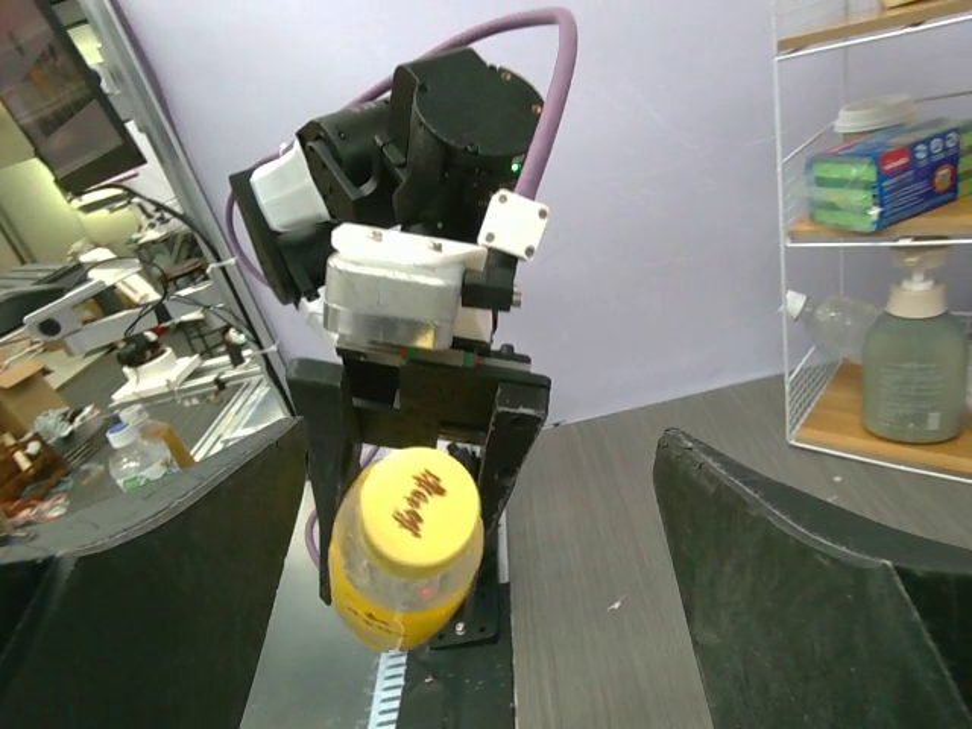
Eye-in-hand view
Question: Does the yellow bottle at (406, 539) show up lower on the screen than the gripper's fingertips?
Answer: Yes.

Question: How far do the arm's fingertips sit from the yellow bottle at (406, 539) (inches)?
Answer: About 1.2 inches straight-line.

